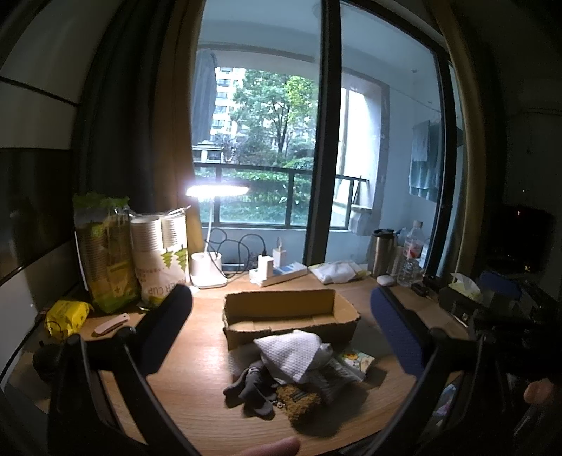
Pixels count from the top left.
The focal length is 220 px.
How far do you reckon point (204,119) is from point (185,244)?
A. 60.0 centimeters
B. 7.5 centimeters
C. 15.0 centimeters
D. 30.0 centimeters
A
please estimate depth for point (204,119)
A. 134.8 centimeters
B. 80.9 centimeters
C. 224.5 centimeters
B
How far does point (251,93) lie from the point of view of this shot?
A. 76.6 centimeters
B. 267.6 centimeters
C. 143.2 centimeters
A
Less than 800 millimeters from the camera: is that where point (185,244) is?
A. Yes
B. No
A
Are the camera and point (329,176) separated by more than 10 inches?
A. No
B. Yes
B
